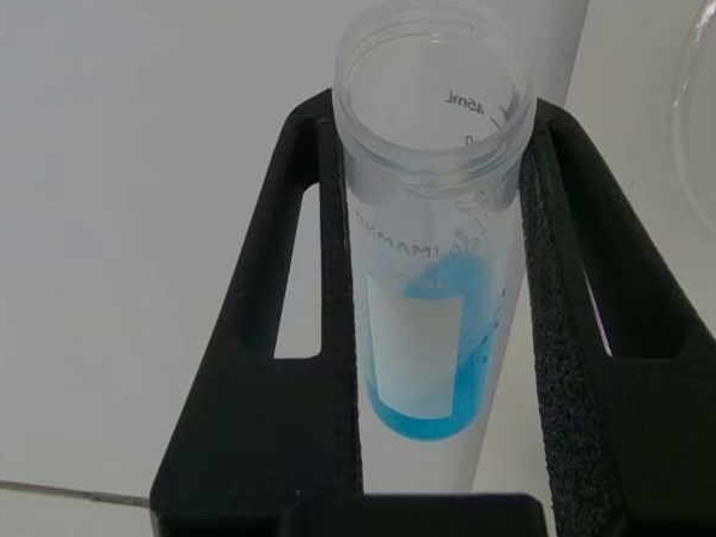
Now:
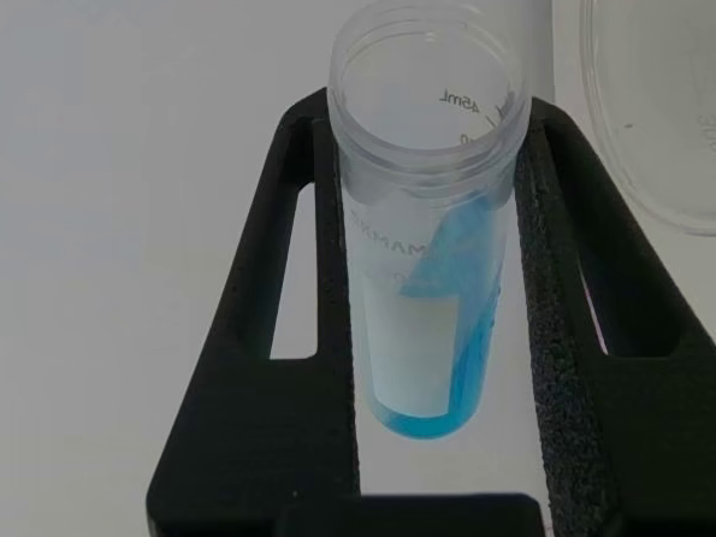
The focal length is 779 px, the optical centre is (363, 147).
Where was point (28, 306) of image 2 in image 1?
[19, 197]
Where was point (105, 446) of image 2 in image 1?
[57, 352]
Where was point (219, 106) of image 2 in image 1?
[252, 57]
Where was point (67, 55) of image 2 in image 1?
out of view
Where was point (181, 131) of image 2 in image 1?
[210, 71]
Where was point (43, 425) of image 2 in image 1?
[3, 317]
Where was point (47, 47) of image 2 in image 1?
out of view
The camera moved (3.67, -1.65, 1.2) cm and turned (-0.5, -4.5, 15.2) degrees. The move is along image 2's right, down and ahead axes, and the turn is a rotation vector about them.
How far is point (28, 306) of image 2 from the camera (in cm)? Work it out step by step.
Match in image 1: (19, 197)
Lens distortion: small
Without the rotation = (19, 197) rotated by (0.5, 4.5, -15.2) degrees = (113, 267)
Shift in x = 113 - 28 = 85 px
Pixels from centre = 113 - 363 = -250 px
Depth = (focal length * move right - pixels from centre * move ahead) / shift = (779 * 3.67 - (-250) * 1.2) / 85 = (2858.93 - (-300)) / 85 = 3158.93 / 85 = 37.2 cm
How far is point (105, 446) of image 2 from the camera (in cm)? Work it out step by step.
Match in image 1: (57, 352)
Lens distortion: small
Without the rotation = (57, 352) rotated by (0.5, 4.5, -15.2) degrees = (187, 403)
Shift in x = 187 - 105 = 82 px
Pixels from centre = 187 - 363 = -176 px
Depth = (focal length * move right - pixels from centre * move ahead) / shift = (779 * 3.67 - (-176) * 1.2) / 82 = (2858.93 - (-211.2)) / 82 = 3070.13 / 82 = 37.4 cm
